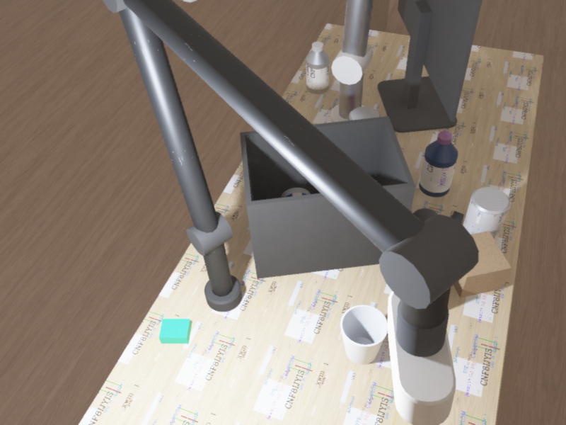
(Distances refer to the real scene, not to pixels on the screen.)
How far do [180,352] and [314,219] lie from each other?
349mm

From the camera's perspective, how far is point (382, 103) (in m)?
1.50

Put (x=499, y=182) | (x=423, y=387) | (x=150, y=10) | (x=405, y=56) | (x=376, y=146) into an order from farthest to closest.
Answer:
(x=405, y=56)
(x=499, y=182)
(x=376, y=146)
(x=150, y=10)
(x=423, y=387)

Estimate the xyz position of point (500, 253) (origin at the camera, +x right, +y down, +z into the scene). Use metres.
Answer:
(0.414, 0.079, 1.056)

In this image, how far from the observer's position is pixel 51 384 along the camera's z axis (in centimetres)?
197.8

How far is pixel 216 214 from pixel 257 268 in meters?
0.21

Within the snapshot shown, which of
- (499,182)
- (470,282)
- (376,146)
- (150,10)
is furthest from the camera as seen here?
(499,182)

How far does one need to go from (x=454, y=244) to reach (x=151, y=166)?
2.42 meters

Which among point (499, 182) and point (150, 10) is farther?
point (499, 182)

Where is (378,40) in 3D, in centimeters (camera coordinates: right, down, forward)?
(29.3, -53.1, 170.8)

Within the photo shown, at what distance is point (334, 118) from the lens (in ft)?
4.62

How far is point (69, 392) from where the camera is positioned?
1953 mm

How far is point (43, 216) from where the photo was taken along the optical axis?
2.53 metres

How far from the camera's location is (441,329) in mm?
496

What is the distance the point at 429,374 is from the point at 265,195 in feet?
2.49

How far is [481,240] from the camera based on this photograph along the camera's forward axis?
108.0 cm

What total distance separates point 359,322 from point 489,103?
0.80m

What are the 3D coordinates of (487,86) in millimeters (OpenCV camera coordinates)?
(561, -347, 1524)

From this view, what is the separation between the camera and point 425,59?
1.34m

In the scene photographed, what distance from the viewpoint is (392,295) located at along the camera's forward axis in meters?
0.58

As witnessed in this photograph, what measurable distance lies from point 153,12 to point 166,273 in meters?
1.75

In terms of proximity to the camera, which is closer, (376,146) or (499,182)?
(376,146)
